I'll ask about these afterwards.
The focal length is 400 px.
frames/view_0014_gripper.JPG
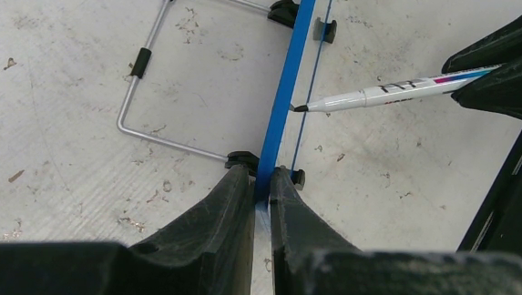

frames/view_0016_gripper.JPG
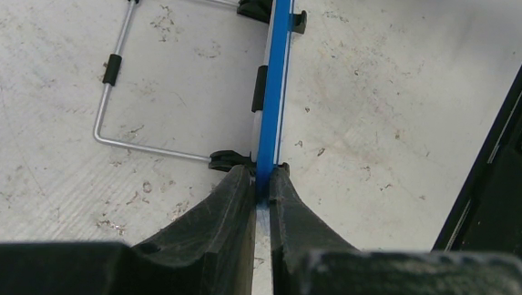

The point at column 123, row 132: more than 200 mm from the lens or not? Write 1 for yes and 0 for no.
1
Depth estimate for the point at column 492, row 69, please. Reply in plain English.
The depth of the point at column 492, row 69 is 491 mm.
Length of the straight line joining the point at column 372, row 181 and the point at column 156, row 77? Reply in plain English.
The estimated distance from the point at column 156, row 77 to the point at column 372, row 181 is 232 mm.
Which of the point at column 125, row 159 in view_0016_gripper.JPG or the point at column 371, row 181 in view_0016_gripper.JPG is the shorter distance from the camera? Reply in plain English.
Between the point at column 125, row 159 in view_0016_gripper.JPG and the point at column 371, row 181 in view_0016_gripper.JPG, the one more in the foreground is the point at column 125, row 159 in view_0016_gripper.JPG.
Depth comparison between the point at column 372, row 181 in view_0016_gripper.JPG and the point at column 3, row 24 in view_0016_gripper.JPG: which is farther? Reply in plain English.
Out of the point at column 372, row 181 in view_0016_gripper.JPG and the point at column 3, row 24 in view_0016_gripper.JPG, the one further from the camera is the point at column 372, row 181 in view_0016_gripper.JPG.
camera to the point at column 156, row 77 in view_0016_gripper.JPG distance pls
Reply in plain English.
The point at column 156, row 77 in view_0016_gripper.JPG sits 350 mm from the camera.
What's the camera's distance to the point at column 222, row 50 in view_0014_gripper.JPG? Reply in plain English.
The photo places the point at column 222, row 50 in view_0014_gripper.JPG at a depth of 375 mm.
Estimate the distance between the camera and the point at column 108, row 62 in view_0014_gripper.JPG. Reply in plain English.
Looking through the camera, the point at column 108, row 62 in view_0014_gripper.JPG is about 342 mm away.
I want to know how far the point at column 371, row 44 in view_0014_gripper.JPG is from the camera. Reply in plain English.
The camera is separated from the point at column 371, row 44 in view_0014_gripper.JPG by 425 mm.
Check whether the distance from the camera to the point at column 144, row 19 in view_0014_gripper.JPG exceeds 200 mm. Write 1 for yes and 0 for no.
1
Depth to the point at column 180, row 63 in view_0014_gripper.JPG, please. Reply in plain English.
The point at column 180, row 63 in view_0014_gripper.JPG lies at roughly 360 mm from the camera.
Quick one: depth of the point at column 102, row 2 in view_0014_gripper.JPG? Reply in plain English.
The range from the camera to the point at column 102, row 2 in view_0014_gripper.JPG is 352 mm.
